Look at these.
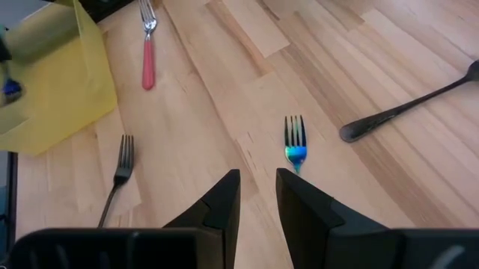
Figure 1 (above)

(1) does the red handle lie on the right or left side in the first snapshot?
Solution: left
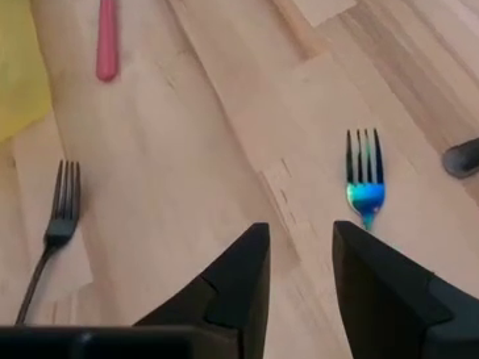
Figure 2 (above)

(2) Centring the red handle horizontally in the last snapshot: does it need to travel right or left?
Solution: right
